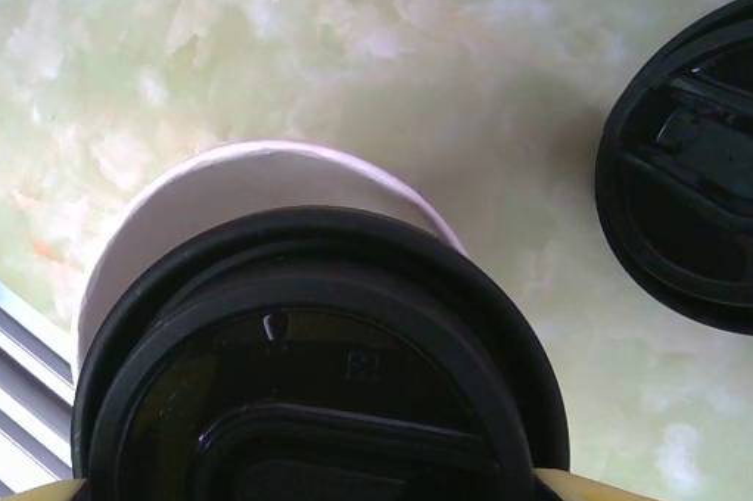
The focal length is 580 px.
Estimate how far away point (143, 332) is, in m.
0.103
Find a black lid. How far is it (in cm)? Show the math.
Position in the image: (681, 153)
Endpoints: (680, 36), (680, 311)
Size in pixels = 311 - 36 = 275 px
Actual size ≈ 7.7 cm
Depth = focal length × actual size / size in pixels = 580 × 7.7 / 275 = 16.2 cm
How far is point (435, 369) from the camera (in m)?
0.085
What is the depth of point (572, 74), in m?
0.195
